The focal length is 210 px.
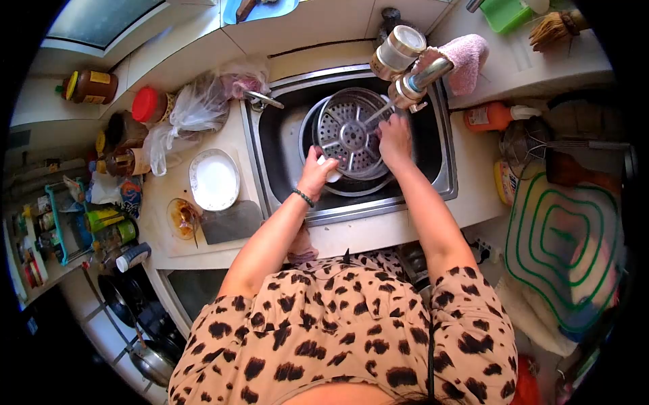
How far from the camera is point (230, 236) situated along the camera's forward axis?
547 millimetres

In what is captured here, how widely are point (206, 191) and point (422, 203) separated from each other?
52.0 centimetres

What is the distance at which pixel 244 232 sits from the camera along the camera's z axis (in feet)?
1.766

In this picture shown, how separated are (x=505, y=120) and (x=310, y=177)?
47.1 cm

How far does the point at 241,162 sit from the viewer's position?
508mm

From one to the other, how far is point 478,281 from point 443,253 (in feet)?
0.302

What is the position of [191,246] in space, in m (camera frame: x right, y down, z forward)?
(-0.419, 0.158, 0.567)

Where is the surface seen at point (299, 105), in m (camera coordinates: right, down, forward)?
(-0.073, -0.311, 0.654)

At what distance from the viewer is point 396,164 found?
0.426 meters

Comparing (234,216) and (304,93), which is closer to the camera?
(234,216)

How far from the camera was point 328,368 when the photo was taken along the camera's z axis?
158mm

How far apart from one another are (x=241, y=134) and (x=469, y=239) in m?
1.007

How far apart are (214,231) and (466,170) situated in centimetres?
74.5

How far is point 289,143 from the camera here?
0.658m

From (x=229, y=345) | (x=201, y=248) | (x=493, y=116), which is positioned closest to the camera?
(x=229, y=345)

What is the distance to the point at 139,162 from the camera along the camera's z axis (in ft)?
1.432

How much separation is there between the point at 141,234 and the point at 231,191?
535 millimetres

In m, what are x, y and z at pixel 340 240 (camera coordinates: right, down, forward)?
(0.049, 0.112, 0.533)

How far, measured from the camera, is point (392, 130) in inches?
17.46

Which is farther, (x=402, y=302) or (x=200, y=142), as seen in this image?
(x=200, y=142)

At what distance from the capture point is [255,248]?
356 millimetres

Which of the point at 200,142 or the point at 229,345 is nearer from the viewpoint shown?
the point at 229,345

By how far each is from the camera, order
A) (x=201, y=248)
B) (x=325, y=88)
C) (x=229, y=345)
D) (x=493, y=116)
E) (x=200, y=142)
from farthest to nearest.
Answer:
(x=325, y=88)
(x=201, y=248)
(x=200, y=142)
(x=493, y=116)
(x=229, y=345)
